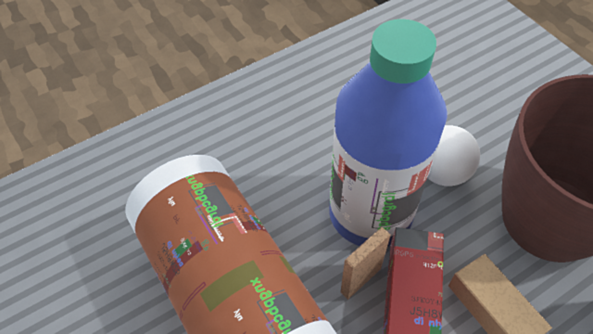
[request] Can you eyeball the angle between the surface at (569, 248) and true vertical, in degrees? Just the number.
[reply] 12
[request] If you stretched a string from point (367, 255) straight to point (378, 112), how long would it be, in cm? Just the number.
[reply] 8.9
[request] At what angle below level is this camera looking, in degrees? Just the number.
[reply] 56
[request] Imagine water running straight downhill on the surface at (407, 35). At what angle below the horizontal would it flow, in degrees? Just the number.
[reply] 0
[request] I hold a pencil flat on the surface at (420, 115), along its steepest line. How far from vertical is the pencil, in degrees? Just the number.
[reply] 28
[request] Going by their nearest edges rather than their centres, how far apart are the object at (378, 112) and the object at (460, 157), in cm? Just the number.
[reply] 1.2
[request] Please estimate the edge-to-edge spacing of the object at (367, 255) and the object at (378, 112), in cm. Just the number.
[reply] 1.0
